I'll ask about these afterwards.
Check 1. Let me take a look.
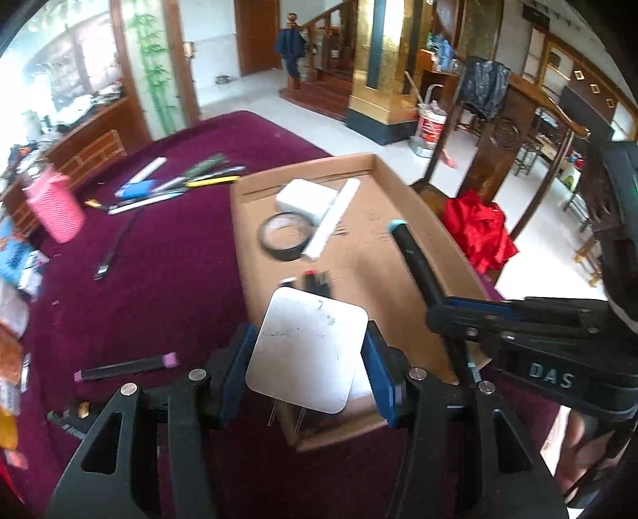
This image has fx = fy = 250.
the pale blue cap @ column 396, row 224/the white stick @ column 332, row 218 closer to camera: the pale blue cap
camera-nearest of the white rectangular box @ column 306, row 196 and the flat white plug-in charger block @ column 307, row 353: the flat white plug-in charger block
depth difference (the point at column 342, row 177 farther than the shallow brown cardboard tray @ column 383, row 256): 7.4 centimeters
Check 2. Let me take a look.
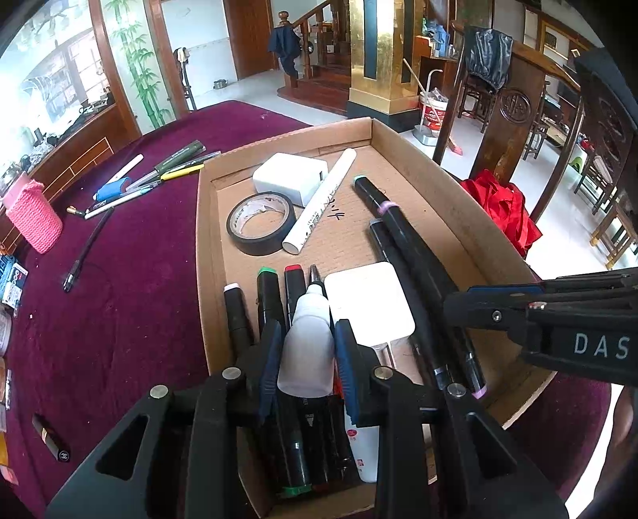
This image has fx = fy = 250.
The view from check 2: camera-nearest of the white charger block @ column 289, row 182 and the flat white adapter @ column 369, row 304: the flat white adapter
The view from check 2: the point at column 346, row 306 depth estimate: 13.5 centimeters
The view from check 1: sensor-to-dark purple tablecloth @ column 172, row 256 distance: 27.5 centimeters
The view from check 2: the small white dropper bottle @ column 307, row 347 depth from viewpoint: 10.7 centimeters
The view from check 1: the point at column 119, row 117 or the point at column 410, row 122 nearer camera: the point at column 119, row 117
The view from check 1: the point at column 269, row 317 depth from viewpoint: 10.4 centimeters
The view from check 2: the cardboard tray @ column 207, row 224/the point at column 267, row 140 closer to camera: the cardboard tray @ column 207, row 224
